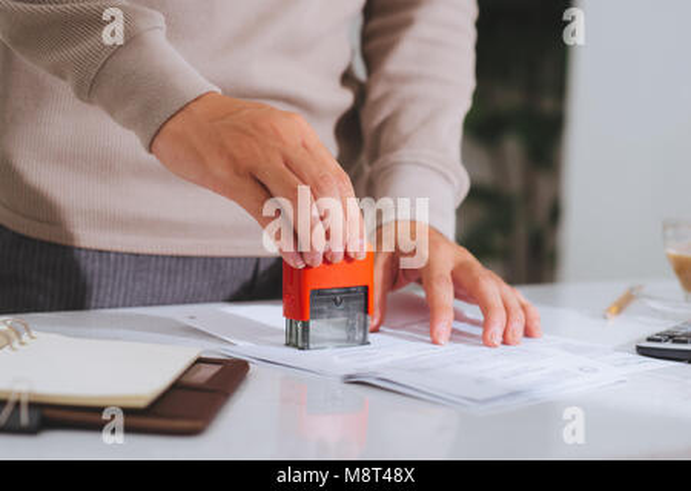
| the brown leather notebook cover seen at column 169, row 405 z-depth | 76.4cm |
